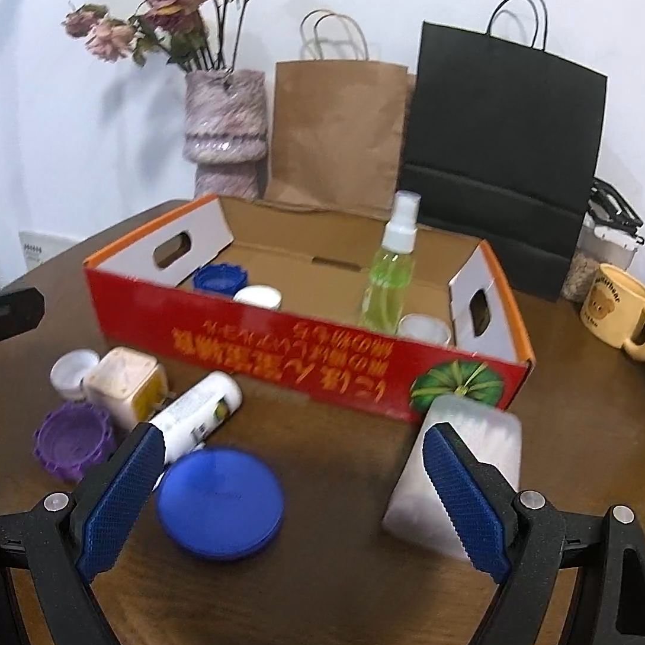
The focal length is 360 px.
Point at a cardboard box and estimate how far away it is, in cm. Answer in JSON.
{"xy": [307, 346], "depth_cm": 22.0}
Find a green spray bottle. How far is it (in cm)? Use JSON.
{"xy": [393, 263], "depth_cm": 25.2}
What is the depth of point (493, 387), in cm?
19.3
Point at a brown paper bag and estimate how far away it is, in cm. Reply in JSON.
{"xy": [337, 111], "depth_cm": 44.7}
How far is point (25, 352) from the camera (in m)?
0.263
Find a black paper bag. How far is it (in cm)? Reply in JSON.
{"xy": [505, 119], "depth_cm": 33.2}
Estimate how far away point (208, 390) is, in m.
0.214
